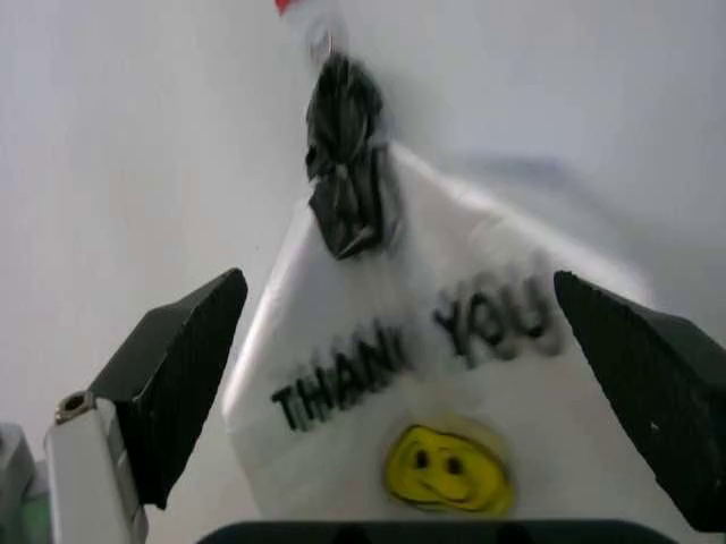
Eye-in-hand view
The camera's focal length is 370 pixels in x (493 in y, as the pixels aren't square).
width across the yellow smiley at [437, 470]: 6 centimeters
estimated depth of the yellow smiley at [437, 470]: 31 centimeters
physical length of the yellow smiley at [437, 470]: 10 centimeters
